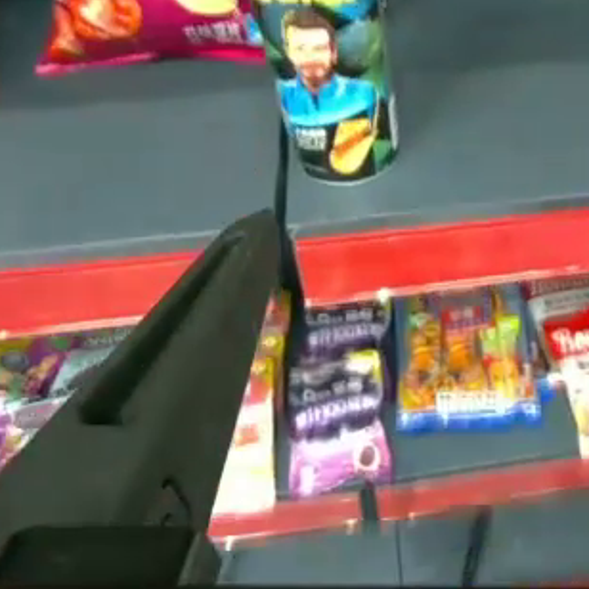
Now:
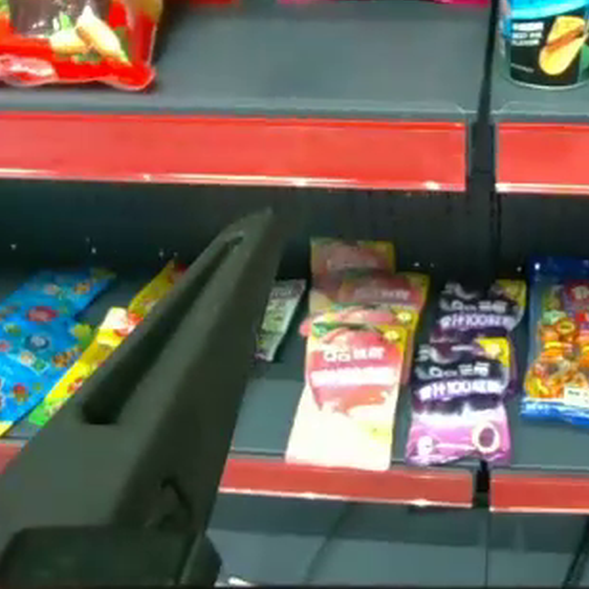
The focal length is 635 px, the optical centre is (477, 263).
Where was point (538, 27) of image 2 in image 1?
[321, 134]
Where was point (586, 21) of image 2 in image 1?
[371, 121]
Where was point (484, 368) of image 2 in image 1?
[357, 383]
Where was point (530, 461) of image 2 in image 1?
[411, 471]
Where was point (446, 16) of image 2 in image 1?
[234, 81]
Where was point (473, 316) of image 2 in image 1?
[340, 328]
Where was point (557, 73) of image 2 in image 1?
[351, 171]
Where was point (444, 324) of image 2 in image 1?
[312, 341]
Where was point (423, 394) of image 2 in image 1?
[299, 422]
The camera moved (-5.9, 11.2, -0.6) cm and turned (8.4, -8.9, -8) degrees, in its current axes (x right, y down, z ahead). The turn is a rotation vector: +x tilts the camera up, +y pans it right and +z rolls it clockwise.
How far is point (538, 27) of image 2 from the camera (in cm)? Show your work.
In image 1: (321, 134)
Lens distortion: small
Without the rotation = (321, 134) rotated by (-8.4, 8.9, 8) degrees = (437, 218)
Parallax in y = 218 - 27 = 191 px
Pixels from centre = 218 - 263 = -45 px
Depth = (focal length * move down - pixels from centre * move ahead) / parallax = (635 * 11.2 - (-45) * (-0.6)) / 191 = (7112 - 27) / 191 = 7085 / 191 = 37.1 cm
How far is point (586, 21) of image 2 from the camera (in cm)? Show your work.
In image 1: (371, 121)
Lens distortion: small
Without the rotation = (371, 121) rotated by (-8.4, 8.9, 8) degrees = (485, 211)
Parallax in y = 211 - 21 = 190 px
Pixels from centre = 211 - 263 = -52 px
Depth = (focal length * move down - pixels from centre * move ahead) / parallax = (635 * 11.2 - (-52) * (-0.6)) / 190 = (7112 - 31.2) / 190 = 7080.8 / 190 = 37.3 cm
